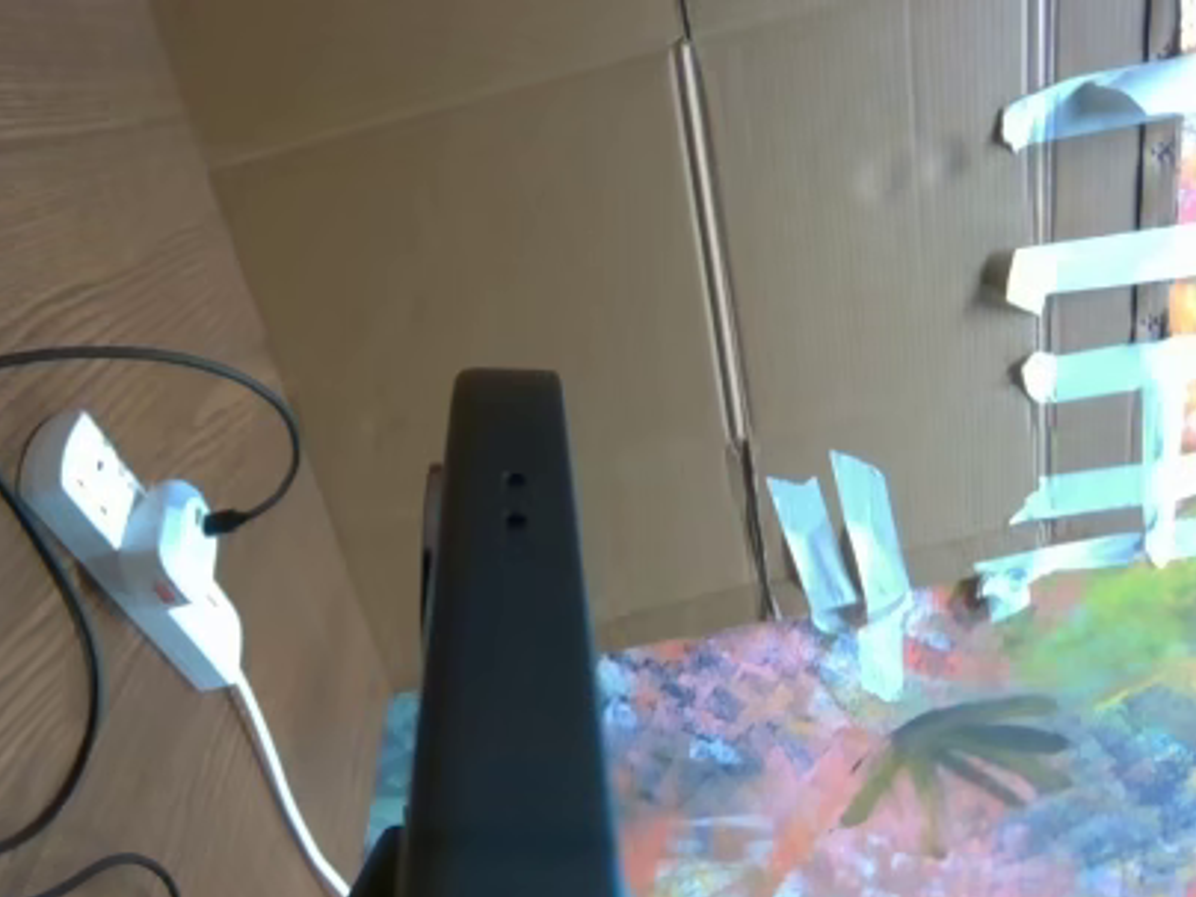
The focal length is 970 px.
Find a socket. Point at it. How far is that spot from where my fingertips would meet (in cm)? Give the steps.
Where the fingertips would meet: at (481, 874), depth ≈ 9.5 cm
Socket: at (122, 522), depth ≈ 51.6 cm
Forward = object depth - fingertip depth = 51.6 - 9.5 = 42.1 cm
Right of the fingertips ≈ -19.7 cm
Down from the fingertips ≈ -4.0 cm
Total distance = sqrt(forward^2 + right^2 + down^2) = sqrt(42.1^2 + (-19.7)^2 + (-4.0)^2) = 46.7 cm
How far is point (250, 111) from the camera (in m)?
0.863
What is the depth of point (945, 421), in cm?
98.9
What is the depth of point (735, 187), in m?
0.888
